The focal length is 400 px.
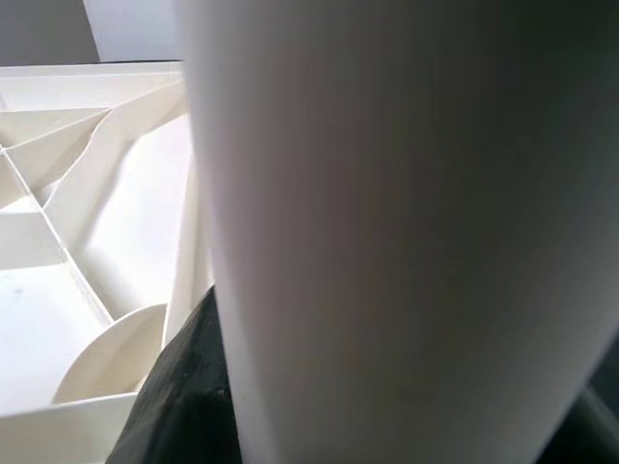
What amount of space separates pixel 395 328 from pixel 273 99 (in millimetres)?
36

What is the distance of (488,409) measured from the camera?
0.213 ft

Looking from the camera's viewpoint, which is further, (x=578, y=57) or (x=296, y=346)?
(x=296, y=346)

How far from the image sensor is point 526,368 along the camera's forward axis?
63 millimetres

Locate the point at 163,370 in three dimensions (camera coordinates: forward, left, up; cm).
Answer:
(6.6, 2.4, -2.3)

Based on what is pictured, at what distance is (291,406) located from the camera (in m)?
0.06

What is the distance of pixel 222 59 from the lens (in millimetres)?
48

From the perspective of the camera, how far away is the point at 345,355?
60mm

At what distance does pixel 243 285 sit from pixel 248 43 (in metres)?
0.04

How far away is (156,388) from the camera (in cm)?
6.3

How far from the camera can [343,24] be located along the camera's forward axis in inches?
1.63

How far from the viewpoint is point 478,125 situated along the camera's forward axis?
1.72 inches

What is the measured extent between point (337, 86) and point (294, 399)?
0.05m

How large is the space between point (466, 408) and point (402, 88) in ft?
0.17

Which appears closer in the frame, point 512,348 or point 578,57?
point 578,57

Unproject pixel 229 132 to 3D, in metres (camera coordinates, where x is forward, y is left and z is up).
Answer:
(0.049, 0.010, 0.012)

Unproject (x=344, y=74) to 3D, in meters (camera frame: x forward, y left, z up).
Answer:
(0.043, -0.004, 0.018)

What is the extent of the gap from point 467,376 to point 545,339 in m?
0.01

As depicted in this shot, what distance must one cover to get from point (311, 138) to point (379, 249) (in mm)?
17

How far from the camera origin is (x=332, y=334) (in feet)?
0.19
